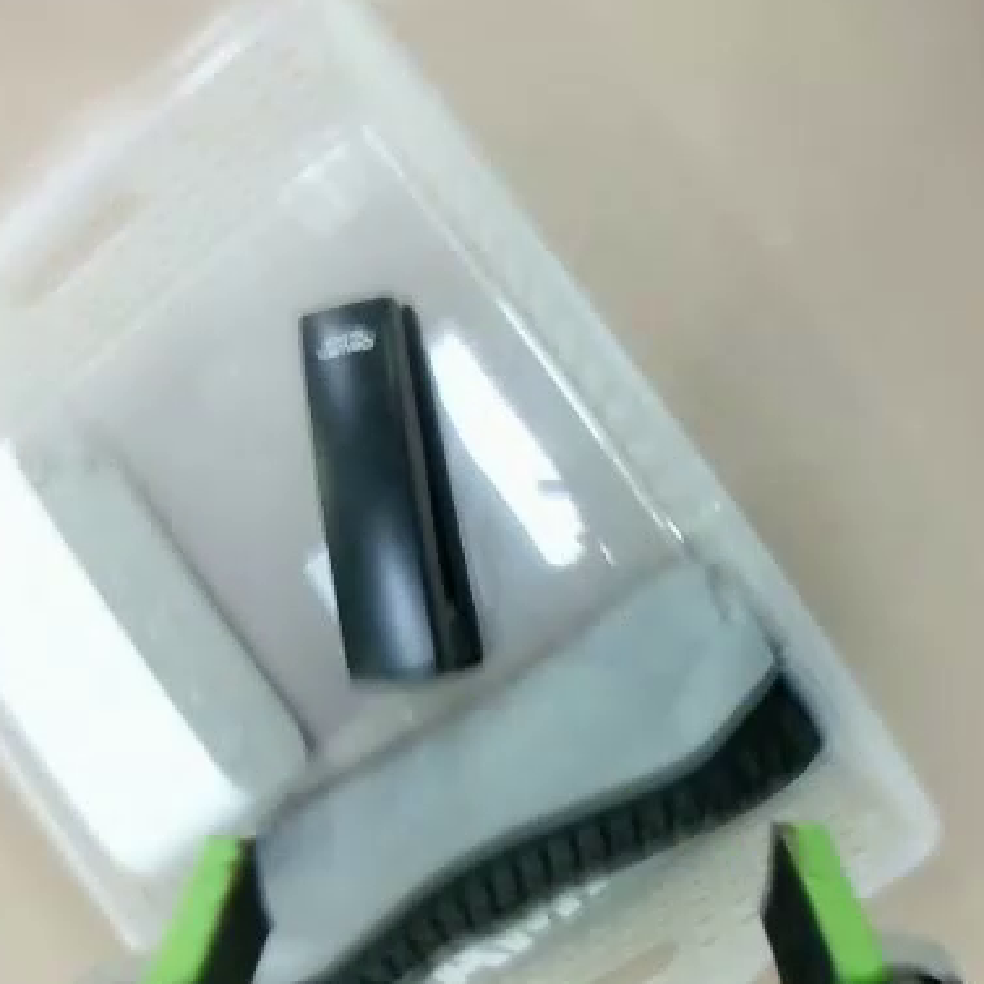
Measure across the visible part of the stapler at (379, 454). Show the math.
True size ~ 11.1 cm
Edges: (352, 303), (419, 678)
Size in the image = sqrt((419 - 352)**2 + (678 - 303)**2) = 381 px
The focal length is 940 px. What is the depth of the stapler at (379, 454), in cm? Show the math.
Distance = focal length * true size / size in the image = 940 * 11.1 / 381 = 27.4 cm
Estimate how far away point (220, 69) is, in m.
0.23
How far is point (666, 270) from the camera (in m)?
0.29
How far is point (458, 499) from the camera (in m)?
0.31
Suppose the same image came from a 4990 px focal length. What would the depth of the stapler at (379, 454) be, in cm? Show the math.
Distance = focal length * true size / size in the image = 4990 * 11.1 / 381 = 145.4 cm
